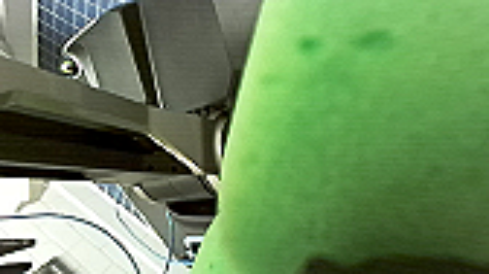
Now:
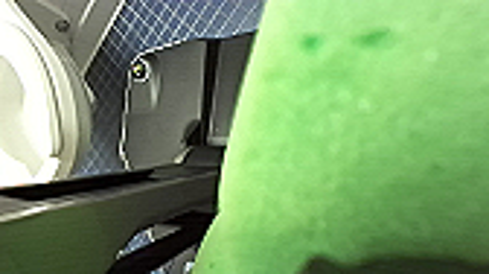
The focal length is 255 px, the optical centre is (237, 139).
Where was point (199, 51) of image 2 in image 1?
[118, 25]
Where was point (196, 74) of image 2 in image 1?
[124, 53]
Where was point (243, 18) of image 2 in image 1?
out of view
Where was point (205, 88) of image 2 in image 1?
[139, 66]
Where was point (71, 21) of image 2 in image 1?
out of view
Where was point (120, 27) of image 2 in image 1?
[49, 15]
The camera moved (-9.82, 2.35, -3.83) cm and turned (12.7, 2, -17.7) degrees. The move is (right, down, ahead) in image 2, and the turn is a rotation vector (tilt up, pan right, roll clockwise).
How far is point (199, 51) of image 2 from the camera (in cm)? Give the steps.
Match in image 1: (118, 25)
Lens distortion: small
Without the rotation = (118, 25) rotated by (-12.7, -2, 17.7) degrees = (147, 57)
Parallax in x = 147 − 199 = -52 px
Pixels from centre = 147 − 237 = -90 px
Depth = (focal length × move right − pixels from centre × move ahead) / parallax = (255 × (-9.82) − (-90) × (-3.83)) / (-52) = (-2504.1 − 344.7) / (-52) = -2848.8 / (-52) = 54.8 cm
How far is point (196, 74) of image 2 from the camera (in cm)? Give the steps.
Match in image 1: (124, 53)
Lens distortion: small
Without the rotation = (124, 53) rotated by (-12.7, -2, 17.7) degrees = (142, 81)
Parallax in x = 142 − 196 = -54 px
Pixels from centre = 142 − 237 = -95 px
Depth = (focal length × move right − pixels from centre × move ahead) / parallax = (255 × (-9.82) − (-95) × (-3.83)) / (-54) = (-2504.1 − 363.85) / (-54) = -2867.95 / (-54) = 53.1 cm
